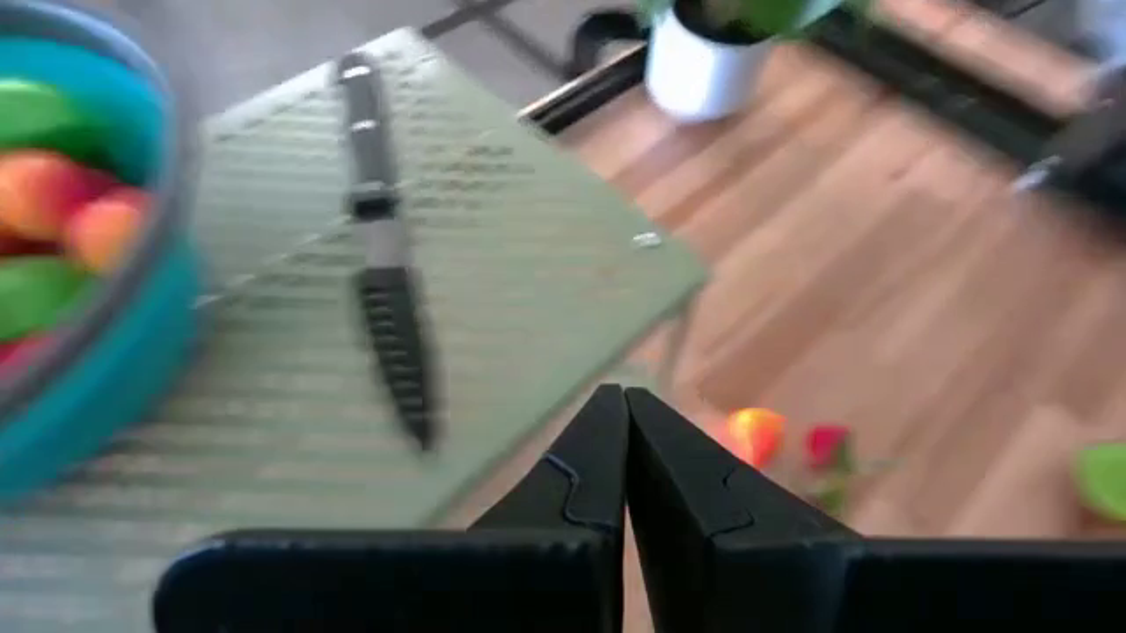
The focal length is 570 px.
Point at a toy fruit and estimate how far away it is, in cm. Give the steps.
Location: (48, 185)
Edges: (57, 153), (57, 238)
Apparent span = 238 - 153 = 85 px
Physical span ≈ 2.8 cm
Depth = focal length * physical span / apparent span = 570 * 2.8 / 85 = 18.8 cm
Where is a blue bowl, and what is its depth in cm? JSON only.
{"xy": [99, 377], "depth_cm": 16.7}
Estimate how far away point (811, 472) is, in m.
0.355
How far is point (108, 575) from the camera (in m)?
0.174
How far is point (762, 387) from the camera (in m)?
0.384
